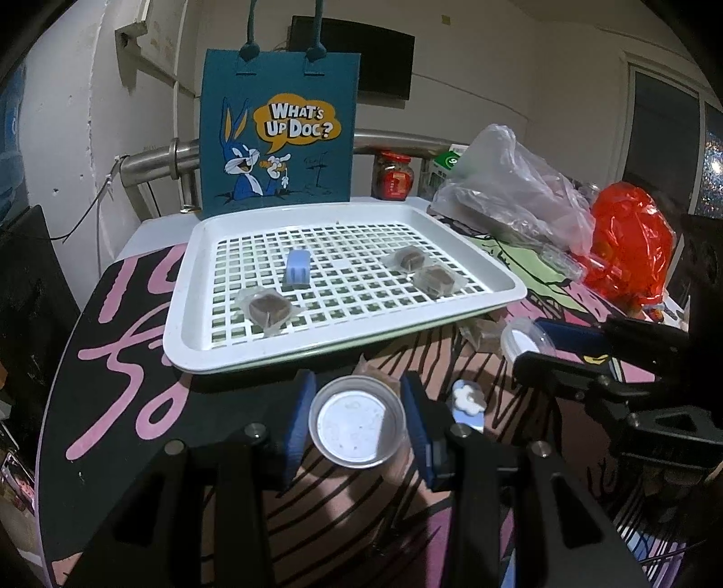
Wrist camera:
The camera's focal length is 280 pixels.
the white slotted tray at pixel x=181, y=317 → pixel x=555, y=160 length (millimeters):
2657
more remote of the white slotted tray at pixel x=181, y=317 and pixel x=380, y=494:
white slotted tray at pixel x=181, y=317
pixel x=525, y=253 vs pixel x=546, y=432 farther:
pixel x=525, y=253
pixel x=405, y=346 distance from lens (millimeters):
214
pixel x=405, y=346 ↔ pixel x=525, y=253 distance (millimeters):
330
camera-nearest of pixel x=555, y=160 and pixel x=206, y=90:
pixel x=206, y=90
